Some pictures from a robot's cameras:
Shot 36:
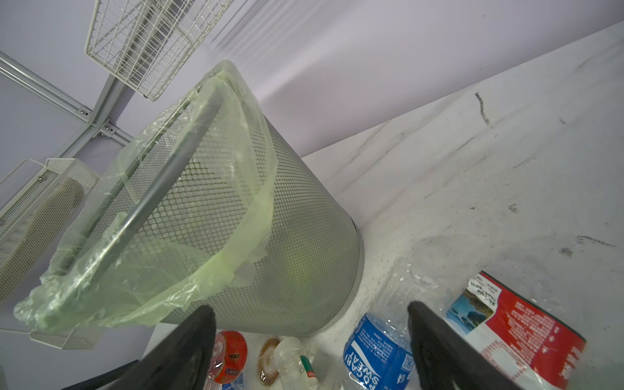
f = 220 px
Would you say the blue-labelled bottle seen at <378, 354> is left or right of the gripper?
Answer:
Right
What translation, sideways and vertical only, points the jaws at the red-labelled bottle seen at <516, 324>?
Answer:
Right by 165 mm / down by 79 mm
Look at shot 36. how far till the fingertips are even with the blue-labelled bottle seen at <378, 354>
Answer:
60 mm
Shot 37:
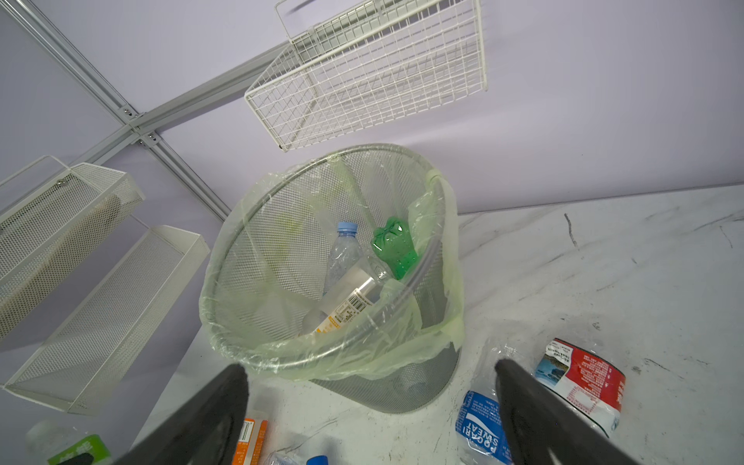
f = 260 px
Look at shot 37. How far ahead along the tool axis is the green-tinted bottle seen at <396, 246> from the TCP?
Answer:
257 mm
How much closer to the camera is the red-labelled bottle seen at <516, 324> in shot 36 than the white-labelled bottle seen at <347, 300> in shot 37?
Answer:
143 mm
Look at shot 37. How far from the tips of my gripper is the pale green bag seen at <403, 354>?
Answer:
110 mm
